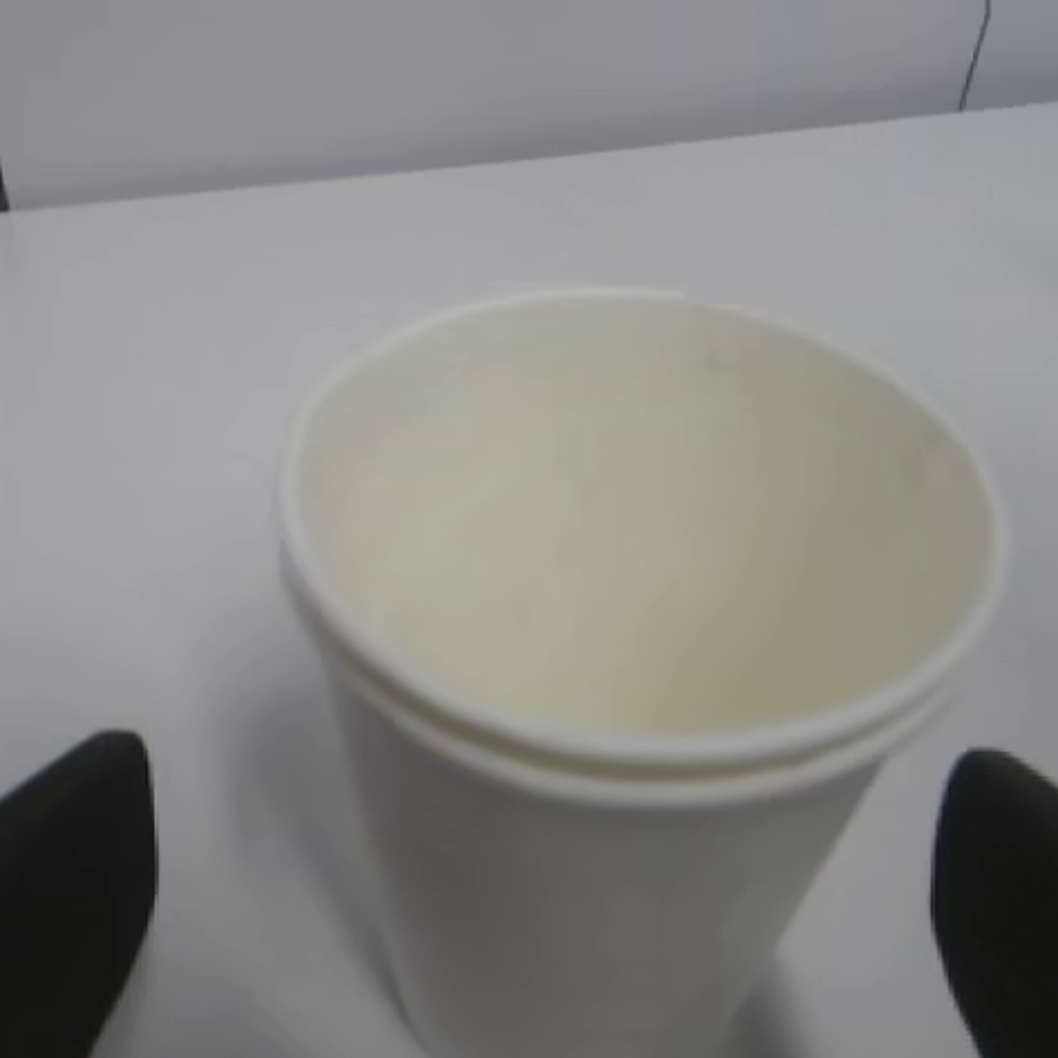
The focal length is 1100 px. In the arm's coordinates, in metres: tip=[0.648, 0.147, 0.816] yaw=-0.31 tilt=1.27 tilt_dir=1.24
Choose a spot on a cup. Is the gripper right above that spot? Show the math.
Cup: pixel (638, 560)
Where the gripper would land: (535, 1012)
Offset right in the image ≈ 0.013 m
Offset up in the image ≈ 0.043 m
Image right, in the arm's axes = (cos(yaw), sin(yaw)) = (cos(-0.31), sin(-0.31)) = (0.952, -0.305)
Image up, in the arm's axes = (-sin(yaw), cos(yaw)) = (0.305, 0.952)
Move = offset right · image right + offset up · image up = 0.013 · (0.952, -0.305) + 0.043 · (0.305, 0.952) = (0.025, 0.037) m
Target = tip + move = (0.648, 0.147) + (0.025, 0.037) = (0.673, 0.184) m
Length of the move = √(0.025² + 0.037²) = 0.045 m
Lined up (within 0.02 m)? 0.045 ≥ 0.02, so no
